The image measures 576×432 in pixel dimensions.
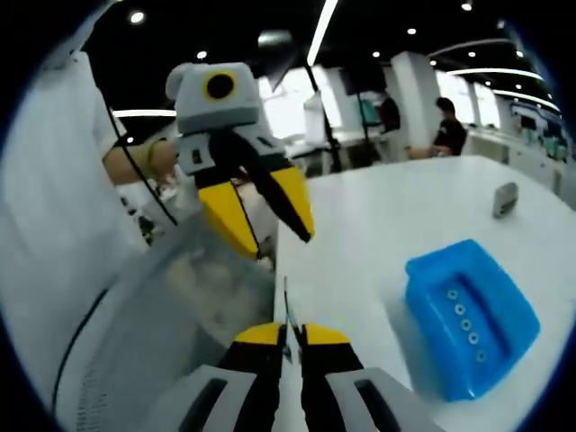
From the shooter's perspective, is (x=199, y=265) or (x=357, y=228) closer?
(x=199, y=265)

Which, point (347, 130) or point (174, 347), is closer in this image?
point (174, 347)

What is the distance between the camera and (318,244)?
1.150 ft

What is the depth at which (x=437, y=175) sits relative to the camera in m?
0.496

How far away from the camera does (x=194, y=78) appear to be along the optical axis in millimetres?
102

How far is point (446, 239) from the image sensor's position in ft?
0.825

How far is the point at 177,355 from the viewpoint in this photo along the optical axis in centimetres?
15.5

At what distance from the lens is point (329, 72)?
304.3cm

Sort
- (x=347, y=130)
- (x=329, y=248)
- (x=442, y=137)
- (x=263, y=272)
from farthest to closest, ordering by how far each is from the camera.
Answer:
(x=347, y=130), (x=442, y=137), (x=329, y=248), (x=263, y=272)

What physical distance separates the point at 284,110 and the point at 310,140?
11.043ft

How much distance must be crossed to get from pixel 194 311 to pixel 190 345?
0.043 m

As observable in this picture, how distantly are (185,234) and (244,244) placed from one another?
159mm

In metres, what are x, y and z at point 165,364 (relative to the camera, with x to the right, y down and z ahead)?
(-0.141, 0.151, 0.138)

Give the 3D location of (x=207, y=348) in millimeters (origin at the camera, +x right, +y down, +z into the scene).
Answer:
(-101, 145, 183)

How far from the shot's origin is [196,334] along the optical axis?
0.602 feet

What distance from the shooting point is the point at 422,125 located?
2583 mm

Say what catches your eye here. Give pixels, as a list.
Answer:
- thin tweezers (290, 315)

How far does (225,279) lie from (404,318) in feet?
0.763
